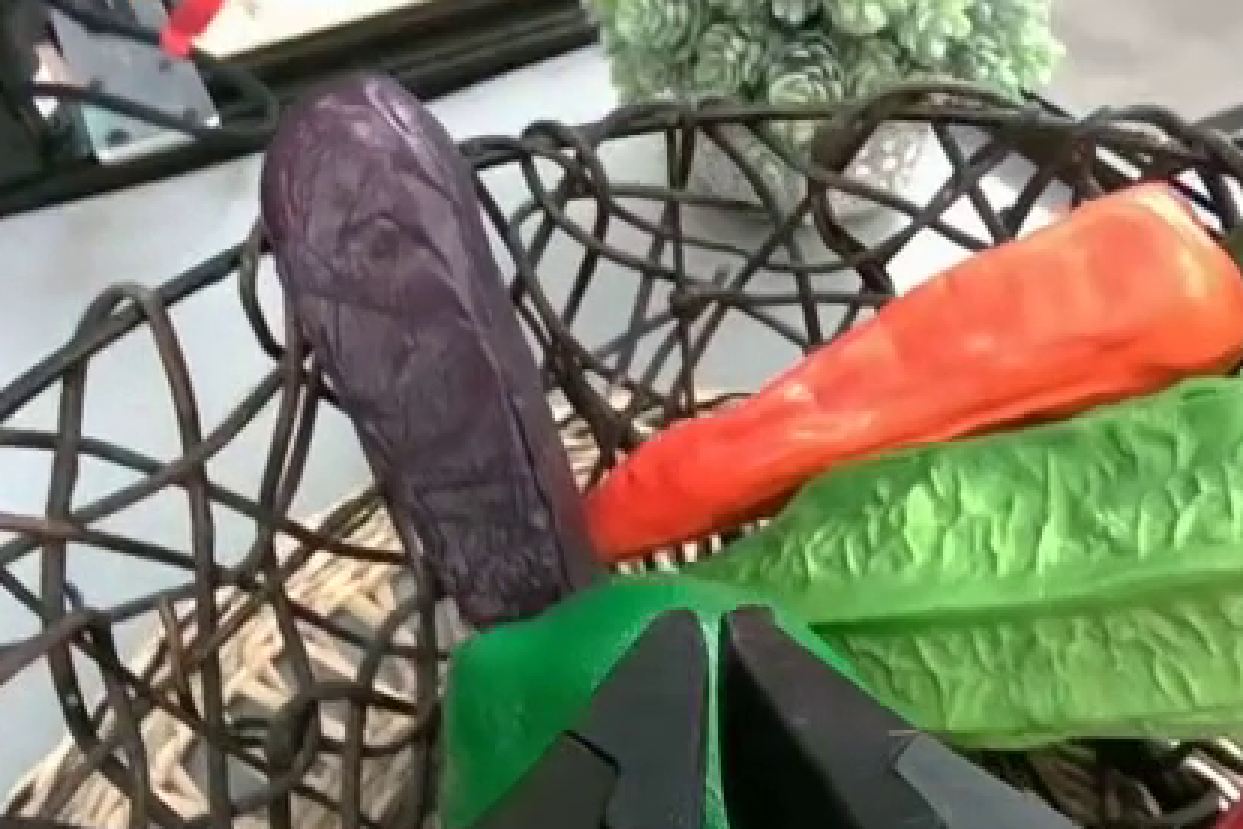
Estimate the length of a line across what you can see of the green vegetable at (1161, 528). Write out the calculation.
Actual size ≈ 5.1 cm
Opposite edges: (1140, 402), (1197, 734)
Apparent size = sqrt((1197 - 1140)^2 + (734 - 402)^2) = 337 px
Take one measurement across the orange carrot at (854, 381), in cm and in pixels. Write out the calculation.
Actual size ≈ 11.0 cm
Opposite edges: (635, 450), (1231, 263)
Apparent size = sqrt((1231 - 635)^2 + (450 - 263)^2) = 625 px
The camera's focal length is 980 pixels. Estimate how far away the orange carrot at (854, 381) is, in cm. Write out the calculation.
Depth = focal length * actual size / apparent size = 980 * 11.0 / 625 = 17.2 cm
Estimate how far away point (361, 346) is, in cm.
16.7
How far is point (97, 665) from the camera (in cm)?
17.8
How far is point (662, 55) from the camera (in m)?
0.281
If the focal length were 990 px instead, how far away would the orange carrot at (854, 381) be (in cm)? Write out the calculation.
Depth = focal length * actual size / apparent size = 990 * 11.0 / 625 = 17.4 cm
